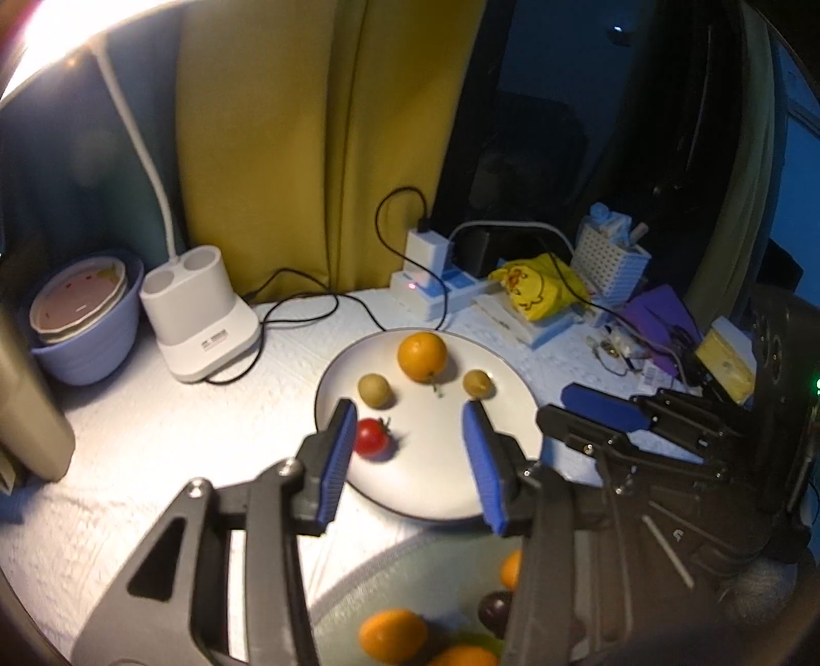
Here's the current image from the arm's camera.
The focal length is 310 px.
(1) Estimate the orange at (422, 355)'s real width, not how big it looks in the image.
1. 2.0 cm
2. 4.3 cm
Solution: 2.
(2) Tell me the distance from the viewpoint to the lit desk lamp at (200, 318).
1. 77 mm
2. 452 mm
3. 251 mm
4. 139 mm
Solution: 3.
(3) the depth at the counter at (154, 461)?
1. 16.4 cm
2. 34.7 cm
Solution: 1.
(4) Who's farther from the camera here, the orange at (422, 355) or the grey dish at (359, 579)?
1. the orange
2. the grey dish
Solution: 1.
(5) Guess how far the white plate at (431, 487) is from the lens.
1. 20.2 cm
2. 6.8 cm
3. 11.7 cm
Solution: 1.
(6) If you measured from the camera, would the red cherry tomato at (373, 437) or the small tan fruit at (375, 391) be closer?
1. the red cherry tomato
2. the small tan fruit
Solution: 1.
